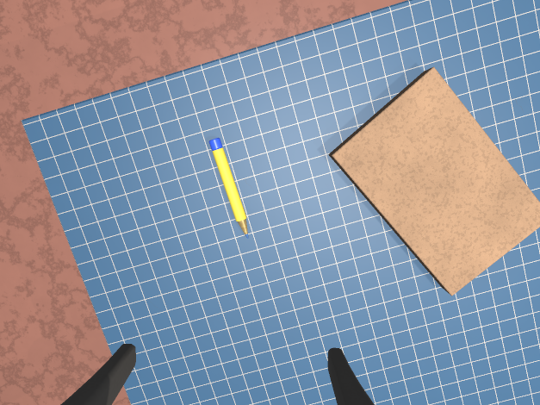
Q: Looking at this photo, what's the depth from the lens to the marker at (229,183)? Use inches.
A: 15.4 in from the camera.
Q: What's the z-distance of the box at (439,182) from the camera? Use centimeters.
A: Roughly 37.8 cm.
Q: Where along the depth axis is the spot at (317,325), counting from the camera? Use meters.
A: Its depth is about 0.429 m.
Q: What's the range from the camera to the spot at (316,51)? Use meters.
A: It's 0.383 m away.
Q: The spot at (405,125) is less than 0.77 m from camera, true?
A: Yes.
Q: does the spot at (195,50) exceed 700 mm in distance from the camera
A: Yes.
